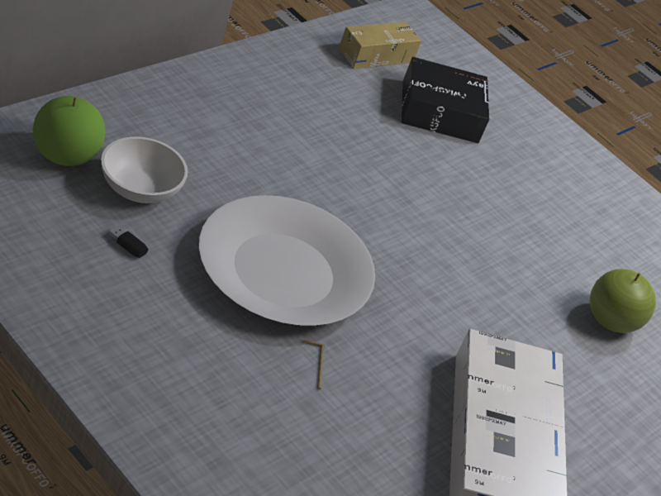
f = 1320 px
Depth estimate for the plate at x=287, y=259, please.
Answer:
about 1.29 meters
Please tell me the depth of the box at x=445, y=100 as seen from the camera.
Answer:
about 1.50 meters
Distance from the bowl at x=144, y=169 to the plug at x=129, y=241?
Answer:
about 0.11 meters
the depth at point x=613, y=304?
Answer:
about 1.31 meters
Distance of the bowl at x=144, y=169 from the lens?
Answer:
about 1.33 meters
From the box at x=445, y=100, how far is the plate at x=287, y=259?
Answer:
about 0.33 meters
